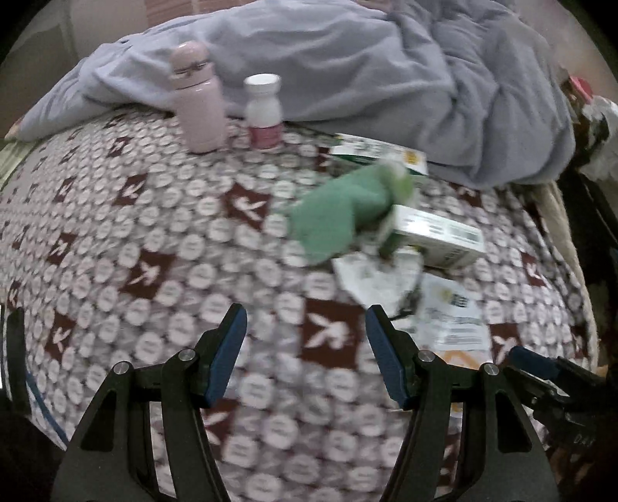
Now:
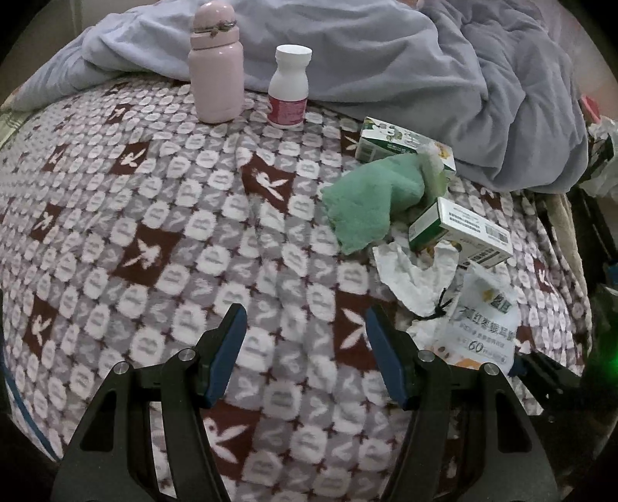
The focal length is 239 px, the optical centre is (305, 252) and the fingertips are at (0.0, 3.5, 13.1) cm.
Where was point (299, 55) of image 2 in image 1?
[268, 84]
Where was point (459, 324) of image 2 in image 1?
[433, 325]
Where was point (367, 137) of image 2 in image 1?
[334, 153]
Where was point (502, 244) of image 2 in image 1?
[472, 243]
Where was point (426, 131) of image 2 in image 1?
[397, 139]
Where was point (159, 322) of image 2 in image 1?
[158, 328]
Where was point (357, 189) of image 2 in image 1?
[319, 206]
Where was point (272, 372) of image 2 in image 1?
[248, 367]
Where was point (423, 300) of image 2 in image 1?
[386, 303]
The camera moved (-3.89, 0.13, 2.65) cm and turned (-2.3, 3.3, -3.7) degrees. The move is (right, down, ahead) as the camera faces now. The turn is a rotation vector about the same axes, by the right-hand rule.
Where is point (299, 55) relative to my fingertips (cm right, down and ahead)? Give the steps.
Same point in image 1: (268, 84)
Lens distortion: too large to triangulate
Depth ≈ 18.7 cm
Right of the camera ≈ -0.6 cm
Down from the camera ≈ -20.7 cm
From the fingertips = (right, down, depth) - fingertips = (-0.6, -20.7, 18.7) - (0.0, 3.5, 13.1) = (-0.6, -24.2, 5.6) cm
Between the fingers? no
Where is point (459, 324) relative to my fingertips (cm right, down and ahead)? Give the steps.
Same point in image 1: (433, 325)
Lens distortion: too large to triangulate
Depth ≈ 14.2 cm
Right of the camera ≈ 11.3 cm
Down from the camera ≈ 5.3 cm
From the fingertips = (right, down, depth) - fingertips = (11.3, 5.3, 14.2) - (0.0, 3.5, 13.1) = (11.3, 1.8, 1.1) cm
Between the fingers? no
